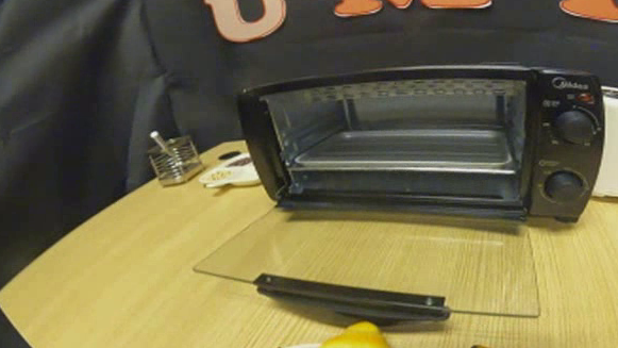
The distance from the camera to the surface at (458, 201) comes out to 0.312 m.
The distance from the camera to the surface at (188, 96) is 1.037 m.
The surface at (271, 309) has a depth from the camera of 0.261 m.
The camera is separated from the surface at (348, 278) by 0.273 m.
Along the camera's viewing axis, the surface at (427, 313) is 0.186 m out.
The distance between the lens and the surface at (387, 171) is 0.358 m.
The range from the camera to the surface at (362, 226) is 0.347 m.
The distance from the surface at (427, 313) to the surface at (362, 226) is 0.165 m.
